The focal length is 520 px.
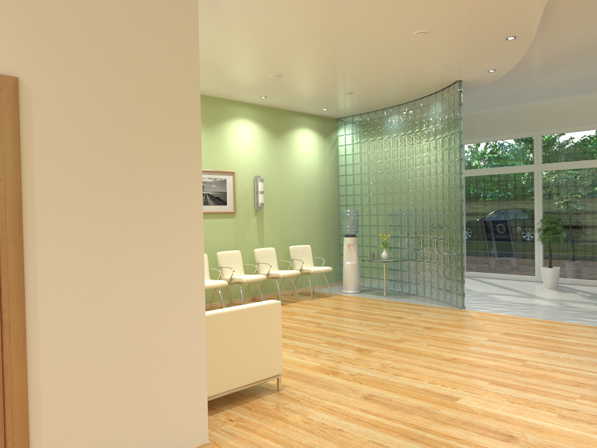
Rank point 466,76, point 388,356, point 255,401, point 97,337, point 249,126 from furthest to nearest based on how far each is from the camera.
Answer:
1. point 249,126
2. point 466,76
3. point 388,356
4. point 255,401
5. point 97,337

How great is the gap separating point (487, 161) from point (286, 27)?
23.3 feet

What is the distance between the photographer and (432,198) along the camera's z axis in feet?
27.8

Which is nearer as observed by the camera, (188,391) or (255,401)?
(188,391)

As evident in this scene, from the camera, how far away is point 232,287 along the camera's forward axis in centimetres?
852

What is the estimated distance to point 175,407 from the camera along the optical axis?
3050 millimetres

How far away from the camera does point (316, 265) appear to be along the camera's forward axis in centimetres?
999

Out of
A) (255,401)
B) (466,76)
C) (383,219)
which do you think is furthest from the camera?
(383,219)

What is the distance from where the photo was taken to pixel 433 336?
6007 millimetres

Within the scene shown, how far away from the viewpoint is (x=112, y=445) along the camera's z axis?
277cm

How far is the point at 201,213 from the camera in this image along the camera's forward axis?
3.18 m

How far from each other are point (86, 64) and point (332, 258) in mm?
7996

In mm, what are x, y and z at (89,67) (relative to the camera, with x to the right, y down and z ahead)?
(-1085, -813, 2685)

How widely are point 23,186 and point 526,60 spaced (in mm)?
6765

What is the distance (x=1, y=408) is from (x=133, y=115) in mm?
1595

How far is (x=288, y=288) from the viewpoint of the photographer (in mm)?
9448

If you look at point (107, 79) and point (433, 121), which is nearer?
point (107, 79)

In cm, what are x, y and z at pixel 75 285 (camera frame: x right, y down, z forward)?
(-114, 31, 263)

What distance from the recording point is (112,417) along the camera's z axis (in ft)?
9.09

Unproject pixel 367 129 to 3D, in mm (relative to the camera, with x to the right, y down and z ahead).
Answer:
(1307, -1796, 9862)

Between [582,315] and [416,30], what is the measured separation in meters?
4.48

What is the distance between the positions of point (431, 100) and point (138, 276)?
674 centimetres

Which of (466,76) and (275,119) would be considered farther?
(275,119)
